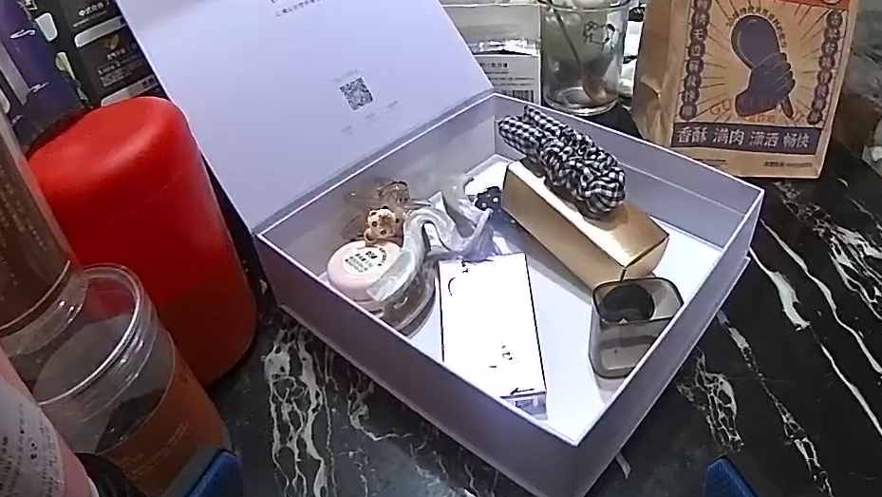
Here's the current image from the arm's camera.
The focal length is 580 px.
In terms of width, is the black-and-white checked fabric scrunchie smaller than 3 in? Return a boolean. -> True
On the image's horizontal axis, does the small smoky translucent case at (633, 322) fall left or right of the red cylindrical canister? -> Right
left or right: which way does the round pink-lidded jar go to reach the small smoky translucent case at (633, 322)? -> Right
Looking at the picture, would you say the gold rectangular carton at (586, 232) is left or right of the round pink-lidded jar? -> Right
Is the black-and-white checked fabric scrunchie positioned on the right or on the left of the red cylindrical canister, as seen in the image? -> Right
